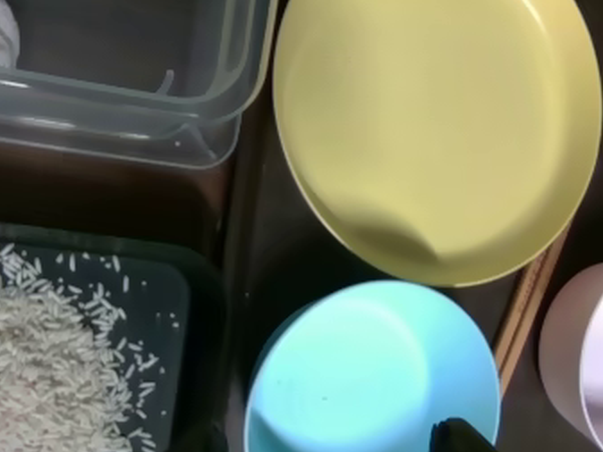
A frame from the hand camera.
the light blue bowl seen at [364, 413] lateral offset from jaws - right by 2 cm
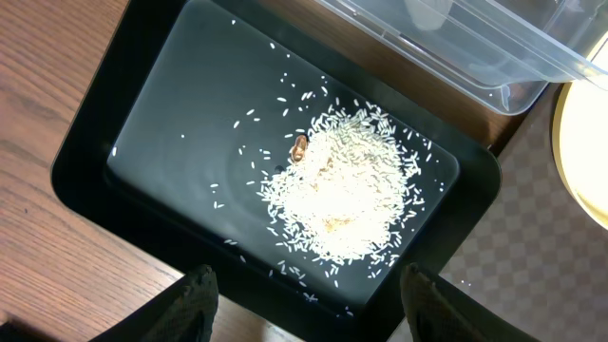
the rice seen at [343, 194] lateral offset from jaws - right by 3 cm
